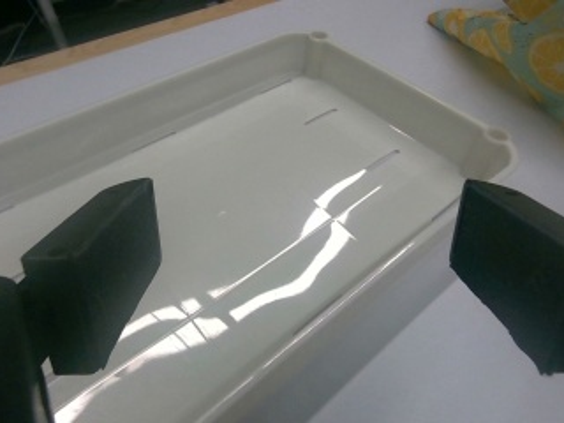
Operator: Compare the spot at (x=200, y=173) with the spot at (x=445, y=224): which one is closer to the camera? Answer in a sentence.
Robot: The spot at (x=200, y=173) and the spot at (x=445, y=224) differ in depth, and the closer of them is the spot at (x=445, y=224).
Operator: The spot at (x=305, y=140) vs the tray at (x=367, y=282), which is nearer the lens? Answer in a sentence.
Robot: For the spot at (x=305, y=140) versus the tray at (x=367, y=282), closer to the camera is the tray at (x=367, y=282).
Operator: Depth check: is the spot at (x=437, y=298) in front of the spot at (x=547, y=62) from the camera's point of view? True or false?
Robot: True.
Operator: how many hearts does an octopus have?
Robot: three
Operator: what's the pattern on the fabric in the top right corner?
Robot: yellow citrus slices
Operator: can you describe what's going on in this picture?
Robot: a shallow, pale plastic tray sits on a white surface with light reflecting off its shiny base. dark gripper fingers show at the left and right edges, and there's some patterned fabric in the top right corner. nothing seems to be in the part of the tray that's visible.
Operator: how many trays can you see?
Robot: just one
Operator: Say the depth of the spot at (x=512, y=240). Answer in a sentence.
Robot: The distance between the lens and the spot at (x=512, y=240) is 8.0 centimeters.
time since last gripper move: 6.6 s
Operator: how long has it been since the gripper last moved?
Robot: 6.6 seconds
